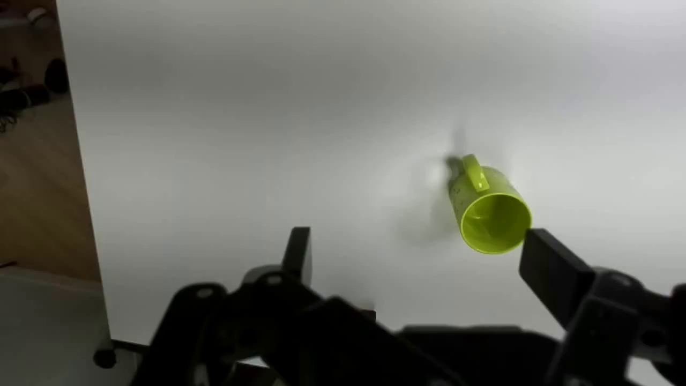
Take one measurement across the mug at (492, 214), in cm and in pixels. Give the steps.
Actual size ≈ 13.2 cm
Edges: (471, 154), (506, 253)
Apparent size = √((506 − 471)² + (253 − 154)²) = 105 px
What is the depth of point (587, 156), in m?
0.530
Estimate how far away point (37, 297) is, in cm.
184.2
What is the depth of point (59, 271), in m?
2.017
